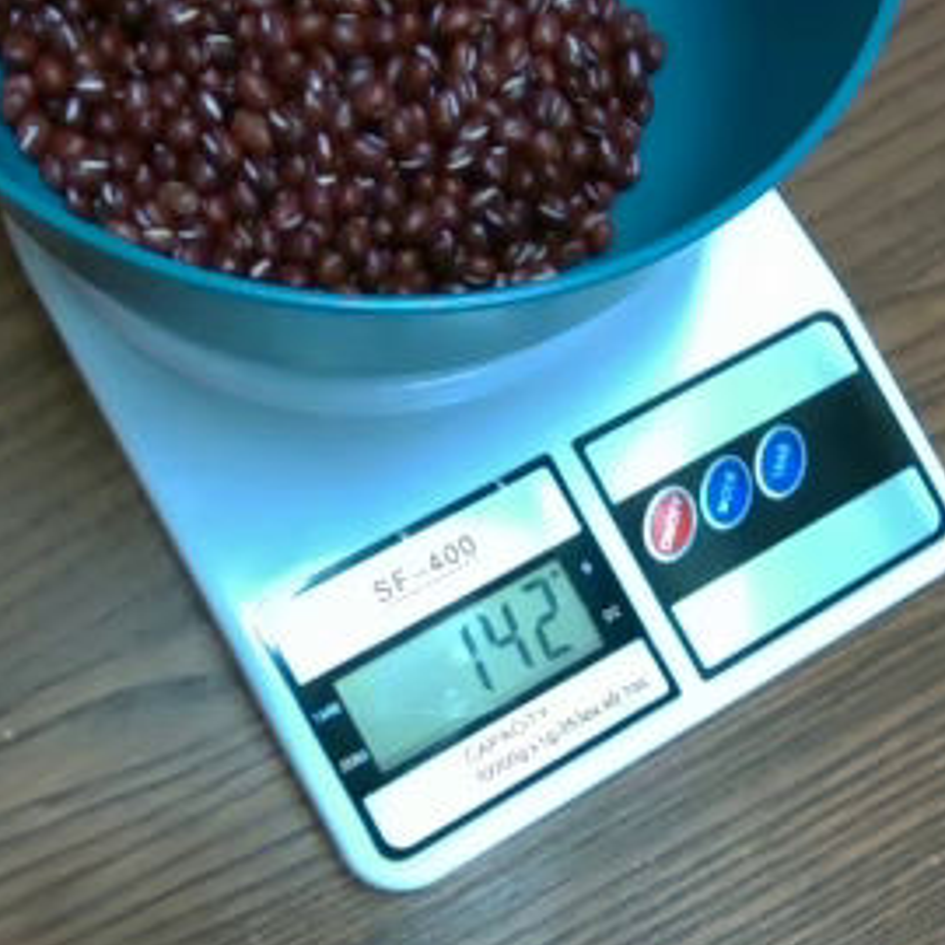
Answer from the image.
(1) What's the display's width?
(1) 2.1 cm
(2) 4.1 cm
Solution: 1
(2) What size is the display along its longest edge?
(1) 5.2 cm
(2) 8.3 cm
Solution: 1
(3) What's the as-the-crow-flies distance from the display at (519, 635) to the blue bowl at (768, 22)?
(1) 57.4 cm
(2) 12.1 cm
(3) 20.4 cm
(4) 34.2 cm
Solution: 2
